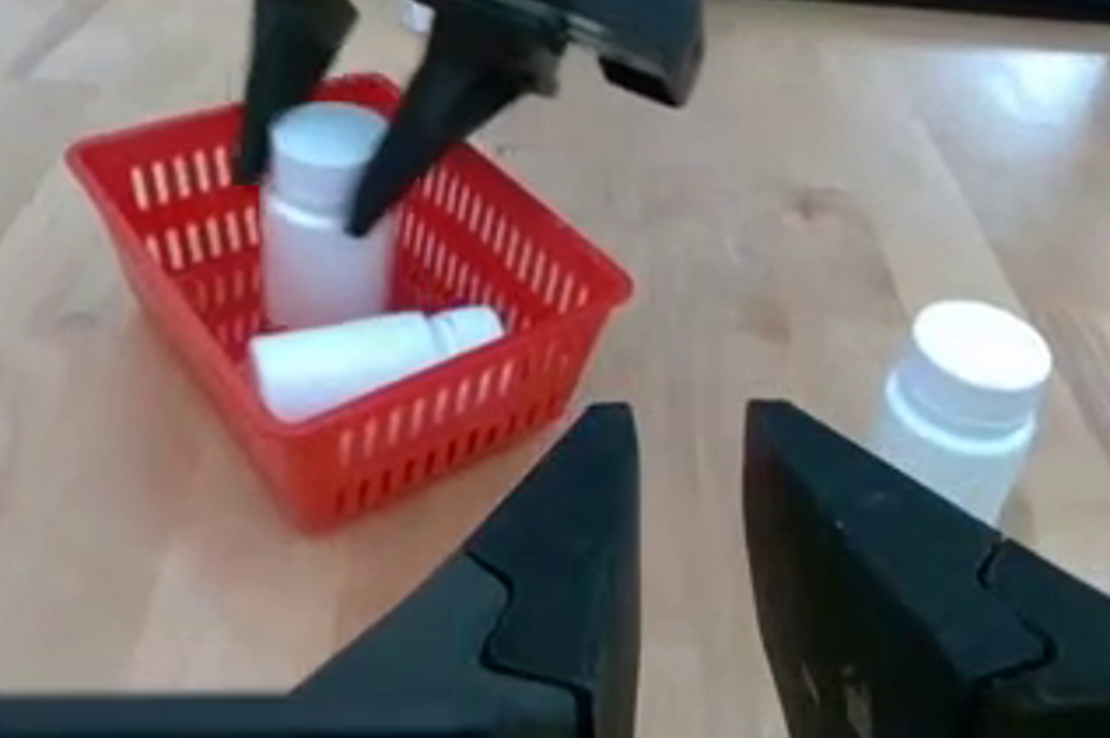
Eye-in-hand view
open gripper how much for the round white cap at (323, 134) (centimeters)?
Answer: approx. 2.9 cm
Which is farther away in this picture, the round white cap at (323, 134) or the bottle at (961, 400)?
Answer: the round white cap
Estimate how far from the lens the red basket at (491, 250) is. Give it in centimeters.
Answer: approx. 37.4 cm
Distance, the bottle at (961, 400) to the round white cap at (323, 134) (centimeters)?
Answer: approx. 19.3 cm
